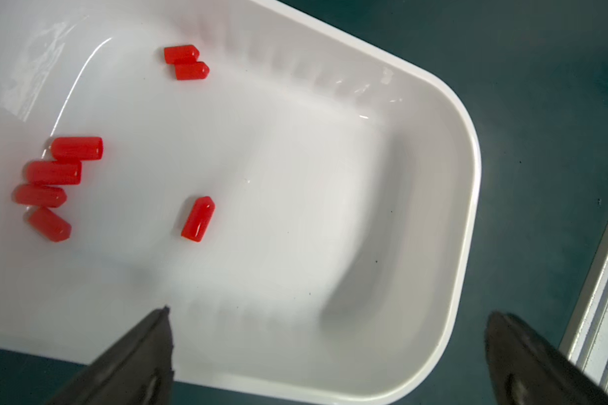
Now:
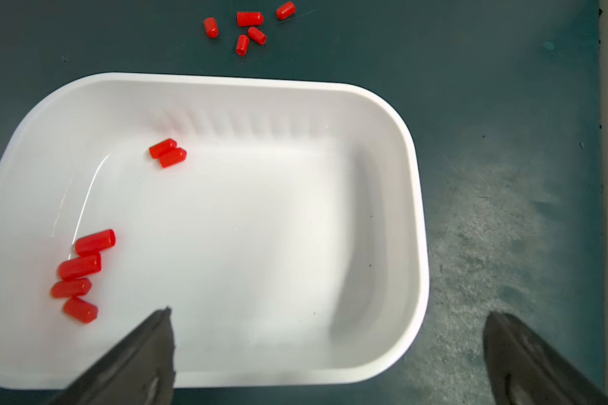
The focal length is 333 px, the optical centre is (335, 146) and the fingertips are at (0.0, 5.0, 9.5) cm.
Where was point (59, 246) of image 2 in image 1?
[30, 136]
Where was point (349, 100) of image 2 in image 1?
[425, 91]
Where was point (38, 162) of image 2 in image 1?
[20, 20]
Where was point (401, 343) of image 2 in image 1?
[411, 381]
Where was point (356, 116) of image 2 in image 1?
[420, 105]
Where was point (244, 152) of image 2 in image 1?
[275, 93]
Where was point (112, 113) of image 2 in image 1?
out of view
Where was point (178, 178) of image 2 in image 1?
[192, 97]
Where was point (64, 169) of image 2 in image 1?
[52, 39]
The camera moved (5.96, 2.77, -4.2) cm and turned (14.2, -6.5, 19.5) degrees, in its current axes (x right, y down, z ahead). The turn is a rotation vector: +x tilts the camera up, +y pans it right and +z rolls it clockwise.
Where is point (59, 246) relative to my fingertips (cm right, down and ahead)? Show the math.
In image 1: (30, 136)
Lens distortion: small, but non-square pixels can throw off triangulation
Depth by eye ≈ 22.5 cm
Right of the camera ≈ -18.7 cm
Down from the camera ≈ 6.4 cm
From the fingertips = (right, down, depth) − fingertips = (-18.7, 6.4, 22.5) − (0.0, 5.0, 9.5) = (-18.7, 1.4, 13.0) cm
Is that point where the fingertips would close? no
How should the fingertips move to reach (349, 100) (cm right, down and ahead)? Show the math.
In image 1: (425, 91)
Lens distortion: small
Without the rotation = (425, 91) rotated by (-14.2, 6.5, -19.5) degrees = (454, 138)
Shift in x = 454 − 349 = 105 px
Pixels from centre = 454 − 335 = 119 px
Depth = (focal length × move right − pixels from centre × move ahead) ÷ shift = (333 × 5.96 − 119 × (-4.2)) ÷ 105 = (1984.68 − (-499.8)) ÷ 105 = 2484.48 ÷ 105 = 23.7 cm
Right of the camera ≈ 1.0 cm
Down from the camera ≈ -3.0 cm
From the fingertips = (right, down, depth) − fingertips = (1.0, -3.0, 23.7) − (0.0, 5.0, 9.5) = (1.0, -8.0, 14.2) cm
Is that point where the fingertips would close? no
